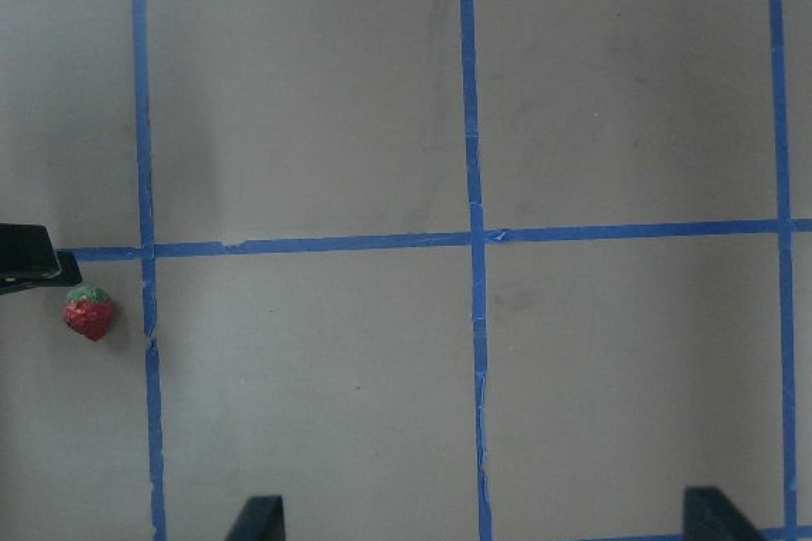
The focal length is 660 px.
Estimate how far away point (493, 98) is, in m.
0.49
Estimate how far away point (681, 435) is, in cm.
50.0
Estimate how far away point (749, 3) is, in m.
0.49
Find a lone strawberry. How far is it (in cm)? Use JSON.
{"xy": [91, 312], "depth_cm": 45.4}
